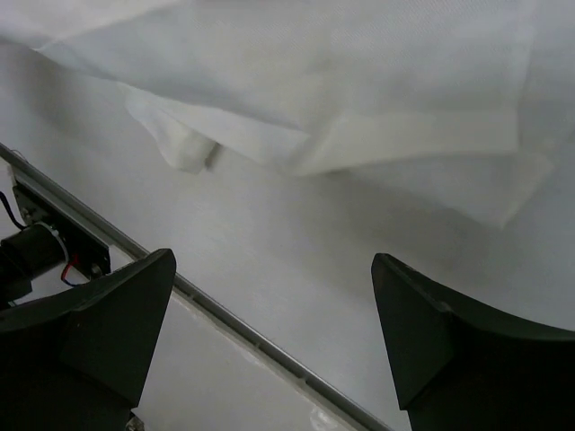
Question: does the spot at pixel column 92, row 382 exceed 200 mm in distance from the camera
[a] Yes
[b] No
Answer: b

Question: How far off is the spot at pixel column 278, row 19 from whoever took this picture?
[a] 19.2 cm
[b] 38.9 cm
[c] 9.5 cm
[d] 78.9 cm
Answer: a

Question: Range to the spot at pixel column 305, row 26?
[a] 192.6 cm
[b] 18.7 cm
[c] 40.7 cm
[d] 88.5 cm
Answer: b

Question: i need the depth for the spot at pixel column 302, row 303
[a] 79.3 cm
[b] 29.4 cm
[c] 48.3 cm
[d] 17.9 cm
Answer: b

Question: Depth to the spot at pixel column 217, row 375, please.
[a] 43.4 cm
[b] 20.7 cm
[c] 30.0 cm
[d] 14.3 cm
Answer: a

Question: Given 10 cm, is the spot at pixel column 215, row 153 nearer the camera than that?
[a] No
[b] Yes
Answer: a

